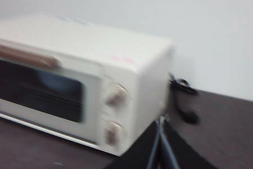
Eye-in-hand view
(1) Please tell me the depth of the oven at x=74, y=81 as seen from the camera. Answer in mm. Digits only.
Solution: 439
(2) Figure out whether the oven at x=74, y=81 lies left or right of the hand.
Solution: left
